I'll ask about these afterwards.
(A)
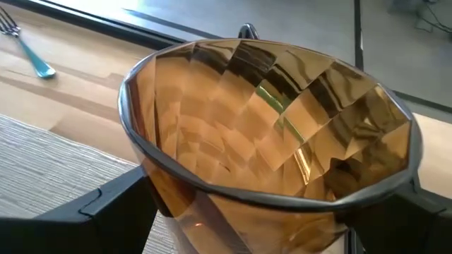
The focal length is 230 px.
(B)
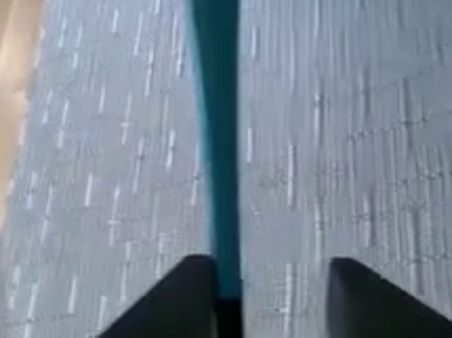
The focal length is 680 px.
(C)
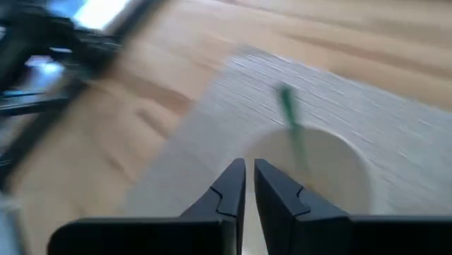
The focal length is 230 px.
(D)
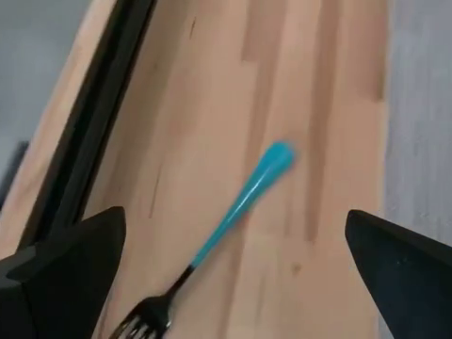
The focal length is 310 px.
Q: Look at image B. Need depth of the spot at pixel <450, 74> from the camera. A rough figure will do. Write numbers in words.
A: Two hundred sixty-nine millimetres.
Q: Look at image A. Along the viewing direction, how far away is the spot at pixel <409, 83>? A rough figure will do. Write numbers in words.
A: One thousand seven hundred fifty-five millimetres.
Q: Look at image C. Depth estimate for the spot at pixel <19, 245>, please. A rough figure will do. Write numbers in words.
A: Four hundred thirty-seven millimetres.
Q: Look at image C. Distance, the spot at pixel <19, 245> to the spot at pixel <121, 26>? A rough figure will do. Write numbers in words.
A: Five hundred twenty-six millimetres.
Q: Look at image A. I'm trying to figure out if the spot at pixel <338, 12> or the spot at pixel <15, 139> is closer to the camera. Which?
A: The spot at pixel <15, 139>.
